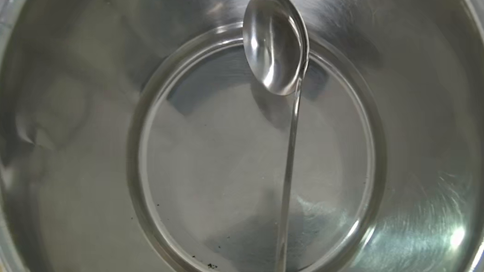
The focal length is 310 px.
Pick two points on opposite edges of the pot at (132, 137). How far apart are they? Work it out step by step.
True size ≈ 26.3 cm
Edge pixels: (1, 258), (482, 2)
Size in pixels = √((482 − 1)² + (258 − 2)²) = 545 px
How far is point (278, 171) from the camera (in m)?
0.320
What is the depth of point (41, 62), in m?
0.175
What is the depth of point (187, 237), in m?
0.315
